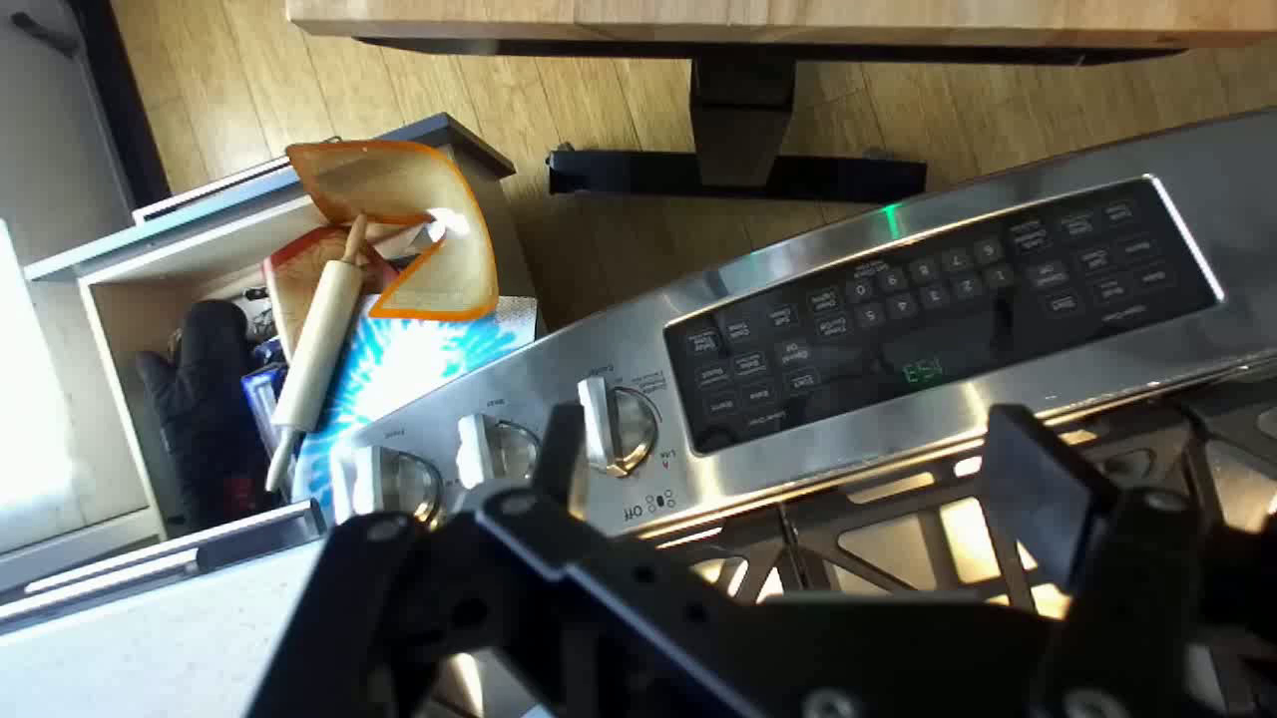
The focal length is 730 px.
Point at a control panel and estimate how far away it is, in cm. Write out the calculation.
Location: (937, 320)
Endpoints: (679, 384), (1186, 237)
Size in the image = sqrt((1186 - 679)^2 + (384 - 237)^2) = 528 px
Physical size: about 29.5 cm
Depth = focal length * physical size / size in the image = 730 * 29.5 / 528 = 40.8 cm
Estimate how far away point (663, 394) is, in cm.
44.5
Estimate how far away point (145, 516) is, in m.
1.213
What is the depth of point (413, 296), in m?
1.109
